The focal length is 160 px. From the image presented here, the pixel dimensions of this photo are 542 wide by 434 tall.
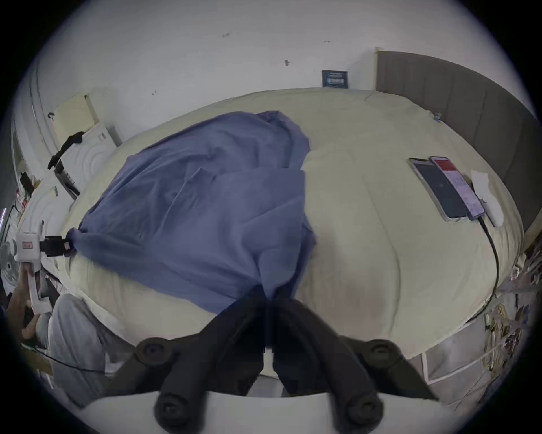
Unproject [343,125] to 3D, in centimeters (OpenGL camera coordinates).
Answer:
(16.5, 21.2, -30.5)

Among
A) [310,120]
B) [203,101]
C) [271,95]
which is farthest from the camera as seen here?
[203,101]

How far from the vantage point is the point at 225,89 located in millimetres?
813

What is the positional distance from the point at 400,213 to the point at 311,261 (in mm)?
133

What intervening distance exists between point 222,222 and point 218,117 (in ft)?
1.053

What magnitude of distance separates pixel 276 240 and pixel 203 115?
2.326ft

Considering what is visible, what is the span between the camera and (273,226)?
163 mm

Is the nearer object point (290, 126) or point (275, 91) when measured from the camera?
point (290, 126)

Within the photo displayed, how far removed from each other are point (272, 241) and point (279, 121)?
0.863ft

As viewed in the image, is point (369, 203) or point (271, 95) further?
point (271, 95)

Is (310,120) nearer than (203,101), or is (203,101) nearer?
(310,120)

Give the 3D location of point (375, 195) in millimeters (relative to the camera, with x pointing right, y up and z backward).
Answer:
(136, 29, -180)

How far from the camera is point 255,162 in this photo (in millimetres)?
241

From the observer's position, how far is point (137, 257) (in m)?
0.172

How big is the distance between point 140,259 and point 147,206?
0.097 m

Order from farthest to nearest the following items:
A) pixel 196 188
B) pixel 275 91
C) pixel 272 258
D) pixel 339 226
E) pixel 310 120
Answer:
pixel 275 91, pixel 310 120, pixel 196 188, pixel 339 226, pixel 272 258

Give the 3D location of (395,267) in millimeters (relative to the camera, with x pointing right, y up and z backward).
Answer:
(124, -50, -125)

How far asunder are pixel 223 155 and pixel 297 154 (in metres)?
0.131

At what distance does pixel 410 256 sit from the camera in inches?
4.97

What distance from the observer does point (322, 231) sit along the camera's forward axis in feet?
0.536

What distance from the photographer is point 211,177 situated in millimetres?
233

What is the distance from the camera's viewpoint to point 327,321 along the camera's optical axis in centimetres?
11.2

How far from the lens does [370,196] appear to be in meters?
0.181
